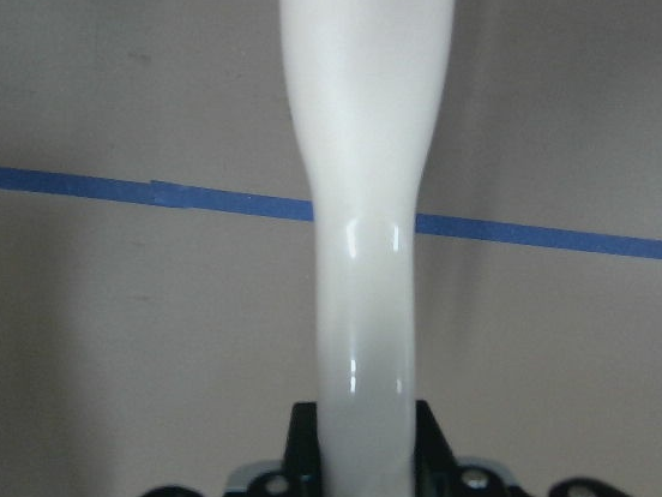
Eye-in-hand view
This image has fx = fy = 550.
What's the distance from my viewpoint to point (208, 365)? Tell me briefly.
The range from the camera to point (208, 365) is 28.4 centimetres.

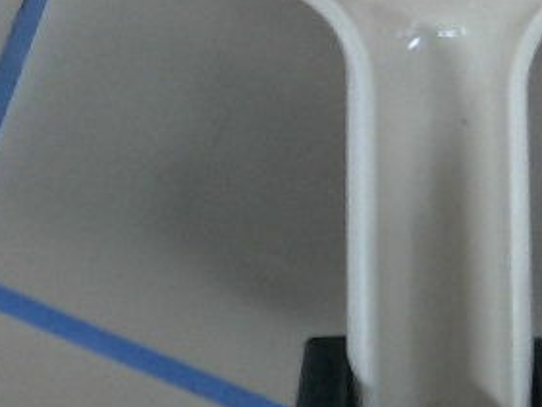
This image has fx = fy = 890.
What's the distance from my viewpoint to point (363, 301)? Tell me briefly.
The range from the camera to point (363, 301) is 14.2 centimetres.

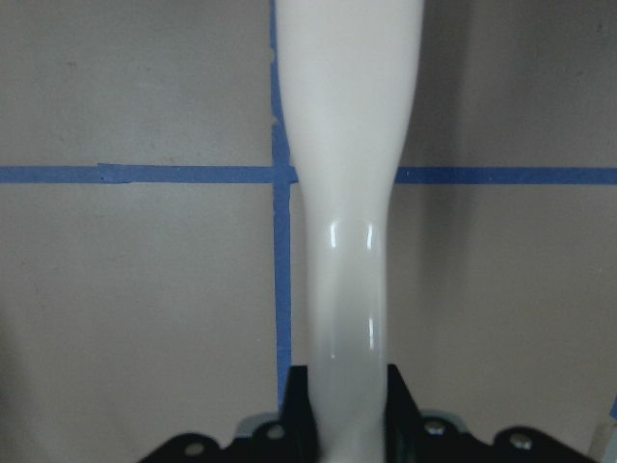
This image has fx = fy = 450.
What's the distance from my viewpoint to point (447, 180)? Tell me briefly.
The range from the camera to point (447, 180) is 25.5 centimetres.

